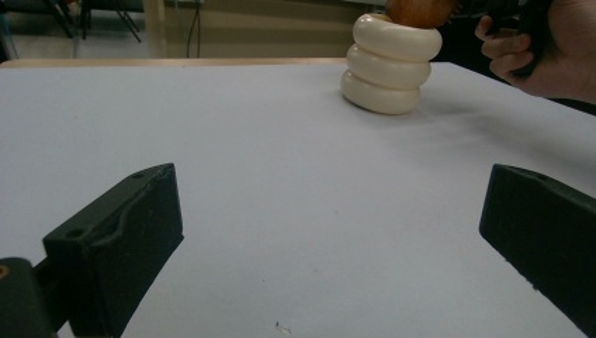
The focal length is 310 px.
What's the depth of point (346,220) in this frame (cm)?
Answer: 20.9 cm
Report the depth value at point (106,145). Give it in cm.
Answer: 23.6 cm
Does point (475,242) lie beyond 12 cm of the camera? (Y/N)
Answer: Y
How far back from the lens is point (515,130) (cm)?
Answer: 40.4 cm
